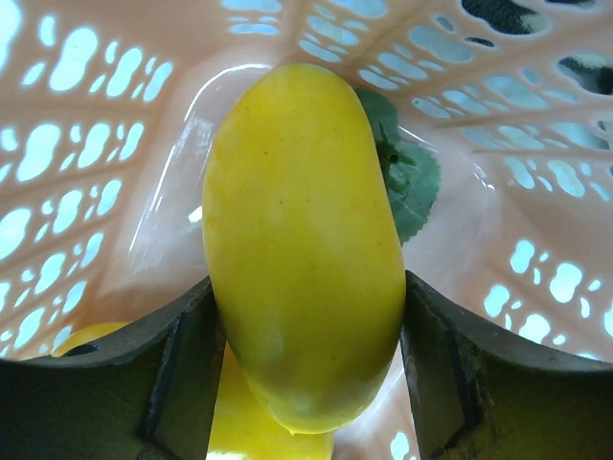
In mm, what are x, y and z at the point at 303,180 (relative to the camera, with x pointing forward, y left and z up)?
(102, 2, 14)

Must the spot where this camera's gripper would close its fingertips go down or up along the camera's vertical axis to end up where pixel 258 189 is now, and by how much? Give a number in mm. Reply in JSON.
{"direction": "up", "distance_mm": 31}

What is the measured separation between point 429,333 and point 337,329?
0.025m

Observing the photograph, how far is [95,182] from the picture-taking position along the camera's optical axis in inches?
4.73

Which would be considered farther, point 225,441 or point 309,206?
point 225,441

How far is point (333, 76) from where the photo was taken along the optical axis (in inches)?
4.74

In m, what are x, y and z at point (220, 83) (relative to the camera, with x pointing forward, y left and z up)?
(0.145, 0.035, 0.057)

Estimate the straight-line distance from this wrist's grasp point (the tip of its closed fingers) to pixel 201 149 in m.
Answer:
0.070

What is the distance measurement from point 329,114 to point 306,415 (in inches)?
3.53

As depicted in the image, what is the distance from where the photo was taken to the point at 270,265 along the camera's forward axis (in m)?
0.103

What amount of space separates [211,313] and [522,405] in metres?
0.088

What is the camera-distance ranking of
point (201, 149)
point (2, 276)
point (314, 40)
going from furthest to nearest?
point (201, 149) → point (314, 40) → point (2, 276)

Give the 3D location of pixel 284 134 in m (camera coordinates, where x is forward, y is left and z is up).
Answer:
(0.105, 0.007, 0.027)

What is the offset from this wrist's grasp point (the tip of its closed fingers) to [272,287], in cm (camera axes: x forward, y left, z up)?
(-4.6, 1.2, 0.3)

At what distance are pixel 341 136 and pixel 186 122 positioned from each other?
72 mm

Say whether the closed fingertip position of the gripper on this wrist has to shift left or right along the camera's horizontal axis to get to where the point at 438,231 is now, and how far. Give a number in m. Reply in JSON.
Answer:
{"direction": "right", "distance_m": 0.059}

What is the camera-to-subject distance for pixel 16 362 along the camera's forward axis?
42 mm

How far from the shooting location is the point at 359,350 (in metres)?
0.105

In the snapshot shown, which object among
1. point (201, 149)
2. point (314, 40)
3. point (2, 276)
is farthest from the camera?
point (201, 149)

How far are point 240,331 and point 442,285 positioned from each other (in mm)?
115

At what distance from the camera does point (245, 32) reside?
4.99 inches

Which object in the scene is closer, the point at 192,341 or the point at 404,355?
the point at 192,341

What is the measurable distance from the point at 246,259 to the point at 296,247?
0.015m

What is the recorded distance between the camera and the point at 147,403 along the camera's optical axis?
0.073 meters

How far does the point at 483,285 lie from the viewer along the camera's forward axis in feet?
0.592

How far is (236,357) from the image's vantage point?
4.85 inches

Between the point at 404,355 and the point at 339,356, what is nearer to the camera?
the point at 339,356
